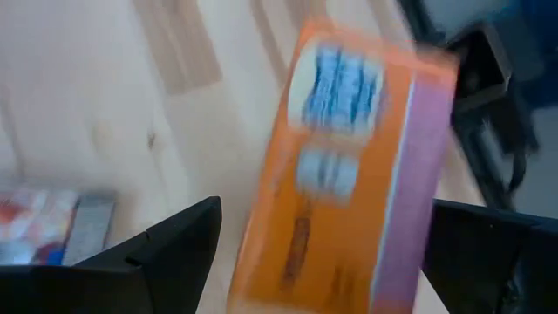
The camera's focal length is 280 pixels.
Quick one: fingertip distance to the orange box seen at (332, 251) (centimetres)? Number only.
4.6
